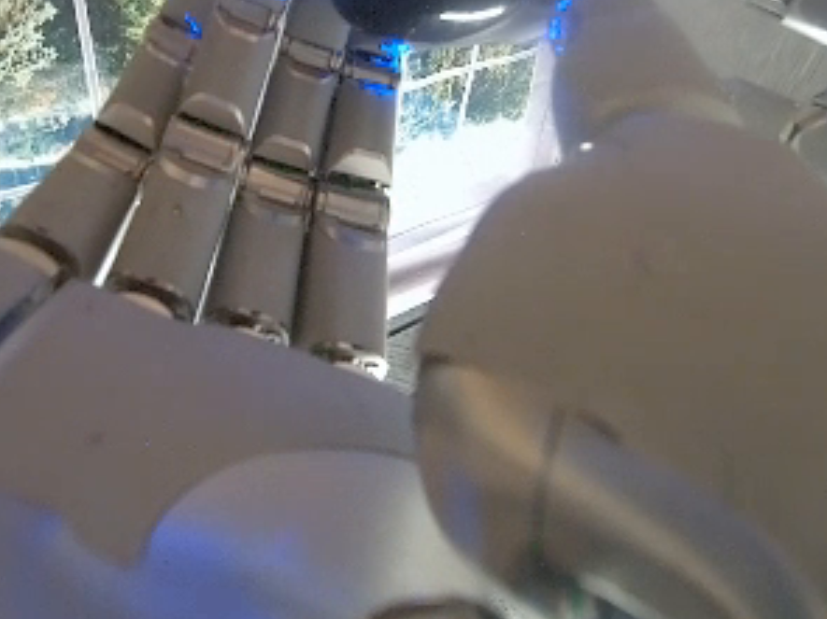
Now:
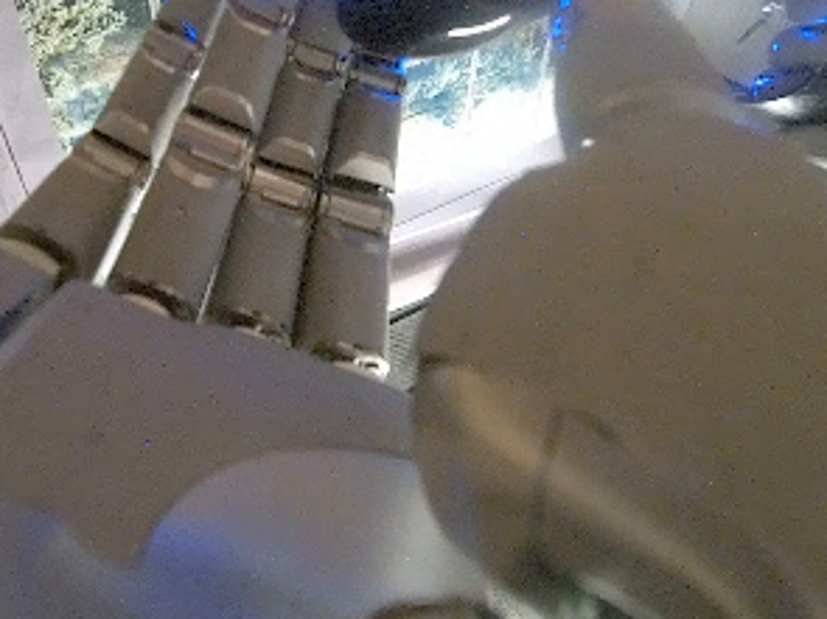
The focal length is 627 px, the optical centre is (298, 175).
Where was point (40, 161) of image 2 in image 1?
out of view
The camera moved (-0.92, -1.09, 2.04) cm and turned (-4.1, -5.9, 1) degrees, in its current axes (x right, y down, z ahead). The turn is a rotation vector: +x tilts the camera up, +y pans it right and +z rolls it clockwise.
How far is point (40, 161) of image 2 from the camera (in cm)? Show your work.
Match in image 1: out of view, so can't triangulate
Depth by eye ≈ 62.7 cm
